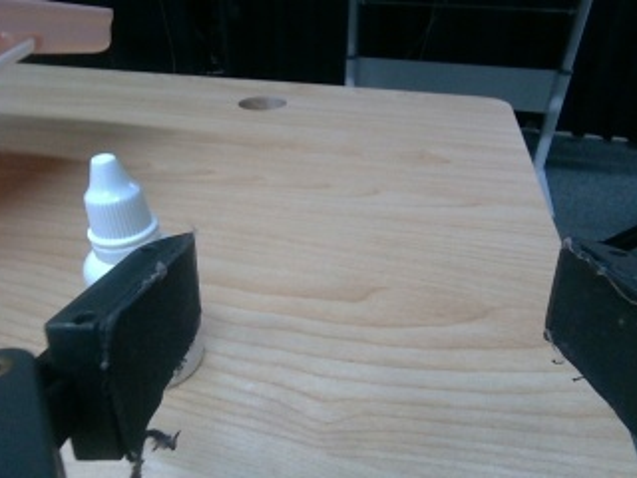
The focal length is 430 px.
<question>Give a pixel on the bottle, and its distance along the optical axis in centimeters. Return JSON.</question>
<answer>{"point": [120, 218], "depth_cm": 12.7}</answer>
